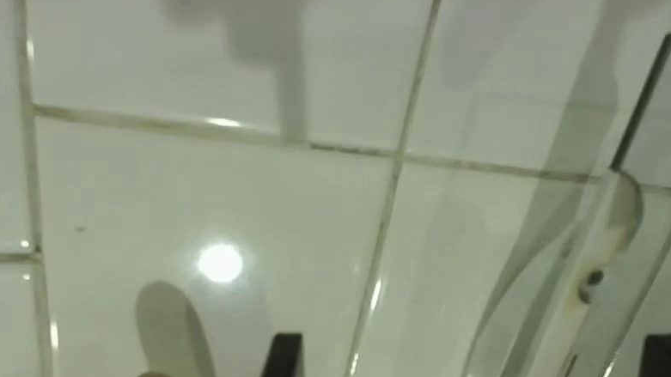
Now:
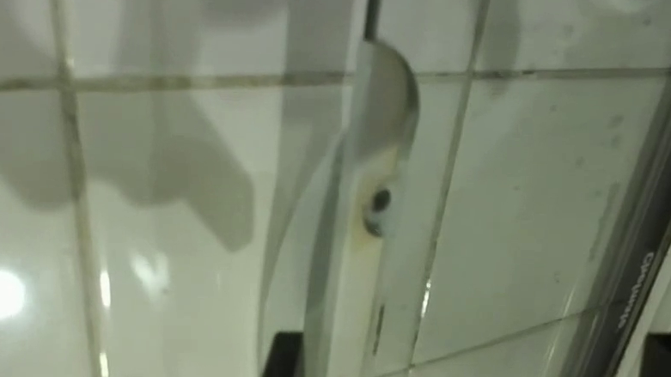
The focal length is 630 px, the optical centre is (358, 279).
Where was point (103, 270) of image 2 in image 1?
[380, 279]
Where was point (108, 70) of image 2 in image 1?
[428, 151]
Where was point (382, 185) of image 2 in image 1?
[599, 267]
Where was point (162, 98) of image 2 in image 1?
[455, 174]
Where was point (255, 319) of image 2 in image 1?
[470, 341]
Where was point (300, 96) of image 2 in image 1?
[550, 187]
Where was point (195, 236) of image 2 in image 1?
[447, 270]
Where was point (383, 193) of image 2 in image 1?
[598, 273]
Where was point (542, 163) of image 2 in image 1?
out of view
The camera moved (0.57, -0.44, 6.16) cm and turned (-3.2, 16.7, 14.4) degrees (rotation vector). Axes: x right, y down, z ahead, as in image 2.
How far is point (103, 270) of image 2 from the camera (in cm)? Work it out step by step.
Same point in image 1: (380, 279)
Lens distortion: small
Corrected for the turn = (380, 279) rotated by (3.2, -16.7, -14.4) degrees = (189, 261)
Parallax in x = 189 - 103 = 86 px
Pixels from centre = 189 - 358 = -169 px
Depth = (focal length * move right - pixels from centre * move ahead) / parallax = (630 * 0.57 - (-169) * 6.16) / 86 = (359.1 - (-1041.04)) / 86 = 1400.14 / 86 = 16.3 cm
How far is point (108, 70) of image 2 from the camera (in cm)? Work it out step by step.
Same point in image 1: (428, 151)
Lens distortion: small
Corrected for the turn = (428, 151) rotated by (3.2, -16.7, -14.4) degrees = (204, 121)
Parallax in x = 204 - 108 = 96 px
Pixels from centre = 204 - 358 = -154 px
Depth = (focal length * move right - pixels from centre * move ahead) / parallax = (630 * 0.57 - (-154) * 6.16) / 96 = (359.1 - (-948.64)) / 96 = 1307.74 / 96 = 13.6 cm
